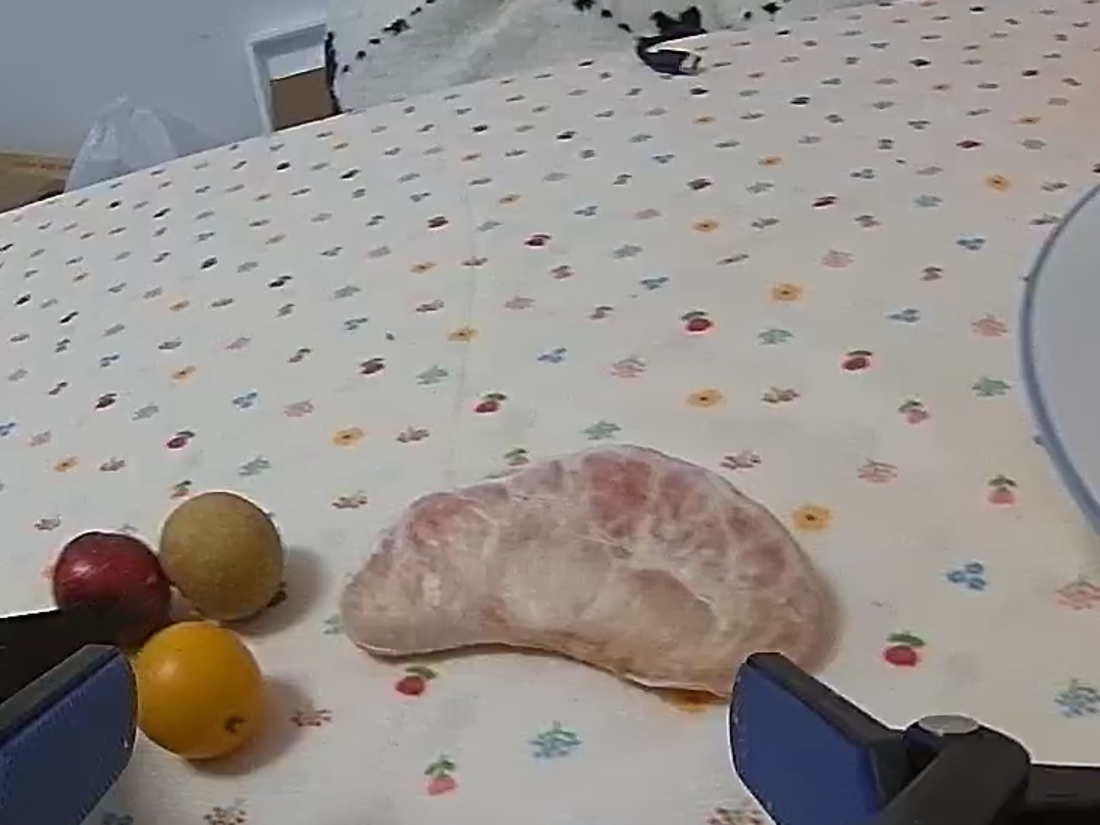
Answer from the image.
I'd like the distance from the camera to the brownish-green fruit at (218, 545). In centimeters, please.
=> 21.7 centimeters
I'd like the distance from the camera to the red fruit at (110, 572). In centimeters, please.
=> 21.3 centimeters
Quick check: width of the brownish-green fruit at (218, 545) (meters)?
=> 0.027 meters
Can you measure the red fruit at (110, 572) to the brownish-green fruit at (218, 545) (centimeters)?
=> 2.2 centimeters
